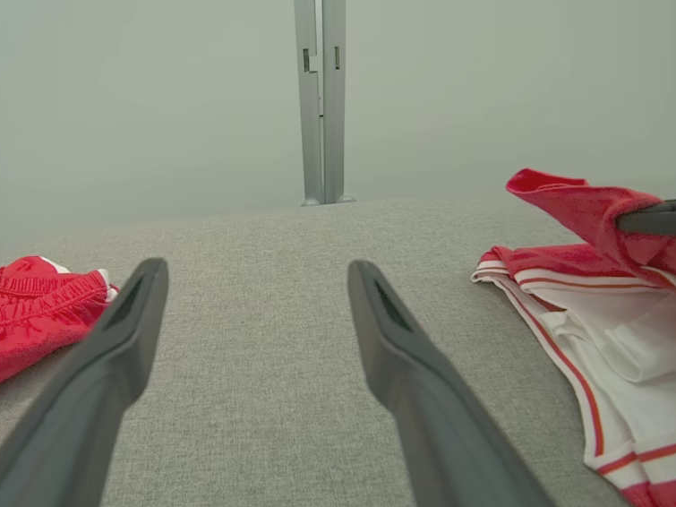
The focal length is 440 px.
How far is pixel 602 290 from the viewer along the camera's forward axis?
311 mm

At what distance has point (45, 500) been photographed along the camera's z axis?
1.93 inches

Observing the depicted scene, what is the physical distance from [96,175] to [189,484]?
67.3cm

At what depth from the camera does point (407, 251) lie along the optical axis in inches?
15.51

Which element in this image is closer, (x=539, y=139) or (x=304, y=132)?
(x=304, y=132)

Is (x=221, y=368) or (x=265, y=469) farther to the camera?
(x=221, y=368)

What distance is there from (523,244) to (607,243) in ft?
0.480

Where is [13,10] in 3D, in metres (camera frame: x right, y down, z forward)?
(-0.486, -0.375, 0.568)

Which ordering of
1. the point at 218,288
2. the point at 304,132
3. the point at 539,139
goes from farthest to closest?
the point at 539,139 → the point at 304,132 → the point at 218,288

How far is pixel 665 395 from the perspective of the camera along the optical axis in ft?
0.842

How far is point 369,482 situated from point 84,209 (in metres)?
0.740

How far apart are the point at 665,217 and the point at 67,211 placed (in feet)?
2.721

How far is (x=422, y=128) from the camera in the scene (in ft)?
2.665

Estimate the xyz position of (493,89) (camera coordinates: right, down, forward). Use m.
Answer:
(0.259, -0.280, 0.804)

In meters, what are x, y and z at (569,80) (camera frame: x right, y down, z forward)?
(0.387, -0.295, 0.825)

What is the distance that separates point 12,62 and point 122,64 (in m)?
0.177

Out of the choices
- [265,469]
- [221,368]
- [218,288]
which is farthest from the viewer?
[218,288]

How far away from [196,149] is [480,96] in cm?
49.5

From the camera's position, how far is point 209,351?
284 mm

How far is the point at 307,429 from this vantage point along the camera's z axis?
0.240 metres

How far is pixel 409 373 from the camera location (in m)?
0.084

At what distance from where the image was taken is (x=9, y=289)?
10.92 inches

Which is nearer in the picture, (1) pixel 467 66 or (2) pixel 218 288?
(2) pixel 218 288
